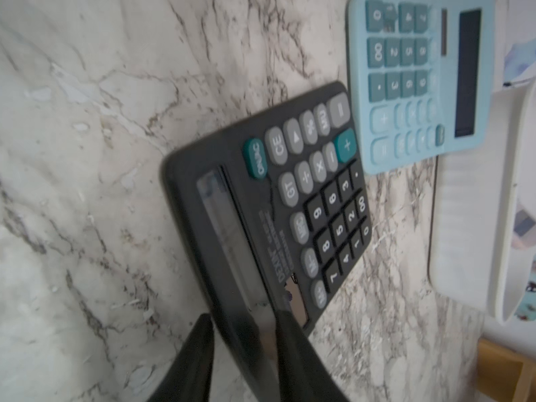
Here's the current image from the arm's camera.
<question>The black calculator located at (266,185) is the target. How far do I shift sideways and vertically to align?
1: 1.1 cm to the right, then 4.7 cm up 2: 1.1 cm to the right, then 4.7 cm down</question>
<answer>1: 1.1 cm to the right, then 4.7 cm up</answer>
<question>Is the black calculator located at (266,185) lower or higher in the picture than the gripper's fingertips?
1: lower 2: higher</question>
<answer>2: higher</answer>
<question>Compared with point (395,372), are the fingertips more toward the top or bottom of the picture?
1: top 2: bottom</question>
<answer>1: top</answer>
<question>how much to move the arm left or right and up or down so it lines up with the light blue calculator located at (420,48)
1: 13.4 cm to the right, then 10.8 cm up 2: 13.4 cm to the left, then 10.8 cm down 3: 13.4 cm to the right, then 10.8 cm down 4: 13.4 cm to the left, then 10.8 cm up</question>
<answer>1: 13.4 cm to the right, then 10.8 cm up</answer>
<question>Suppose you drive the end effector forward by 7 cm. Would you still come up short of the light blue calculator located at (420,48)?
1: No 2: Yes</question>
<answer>2: Yes</answer>
